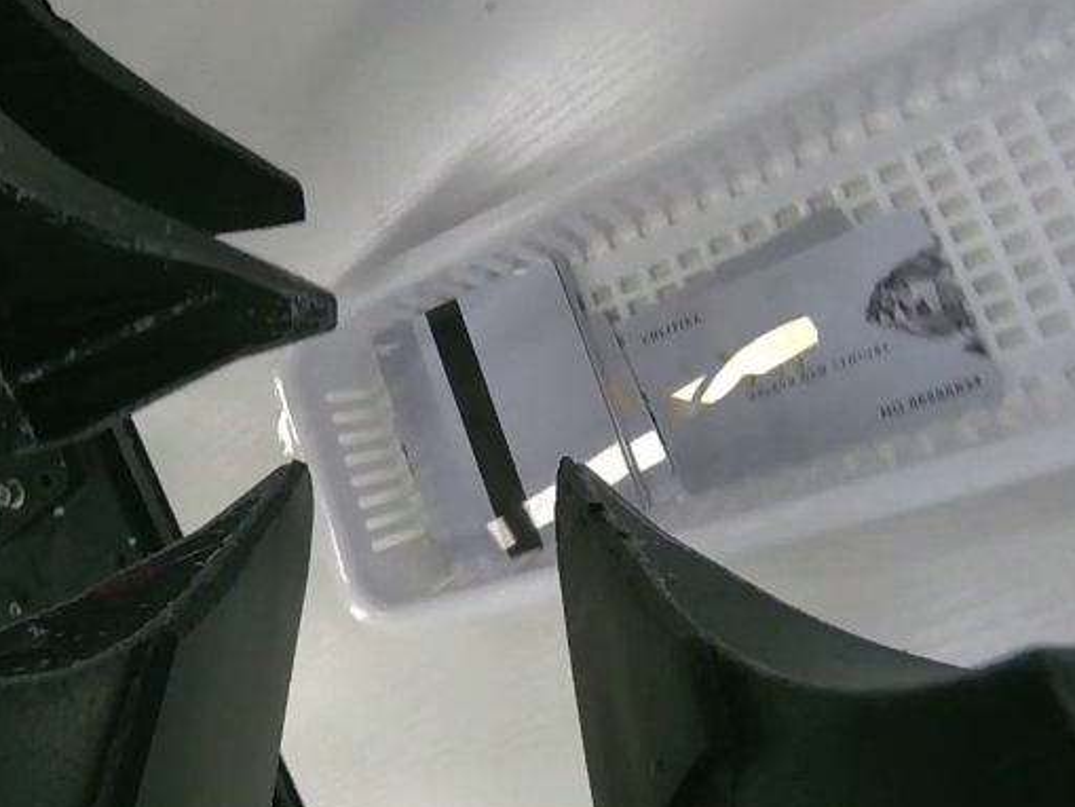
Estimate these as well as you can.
(1) Determine whether the pale VIP credit card near (795,362) is narrower than 3 inches.
Solution: Yes.
(2) How long would the pale VIP credit card near (795,362) be if I held it up to a ruler, in inches?
Solution: 3.4
